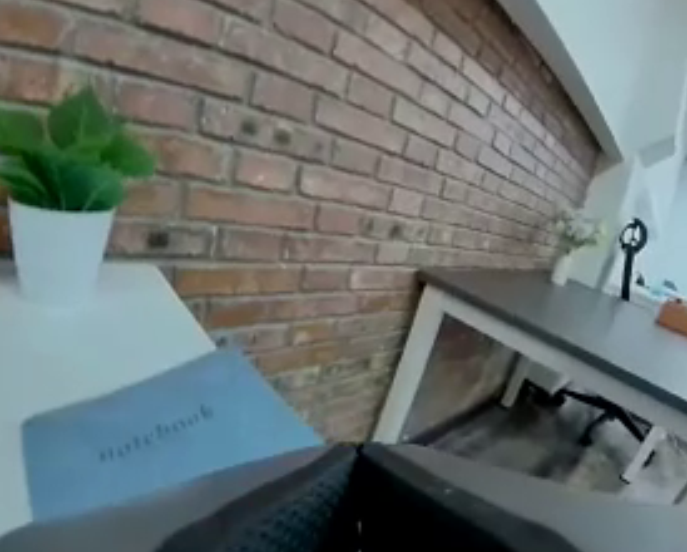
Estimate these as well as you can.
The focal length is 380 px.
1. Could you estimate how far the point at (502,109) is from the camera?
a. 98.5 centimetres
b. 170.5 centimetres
a
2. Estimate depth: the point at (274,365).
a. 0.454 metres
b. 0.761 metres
b
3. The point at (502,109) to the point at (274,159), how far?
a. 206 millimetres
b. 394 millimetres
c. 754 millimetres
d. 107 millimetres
c
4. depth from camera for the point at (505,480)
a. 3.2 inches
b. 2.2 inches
a
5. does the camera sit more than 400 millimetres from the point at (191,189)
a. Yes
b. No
a
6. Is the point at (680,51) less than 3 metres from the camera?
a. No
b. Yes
b
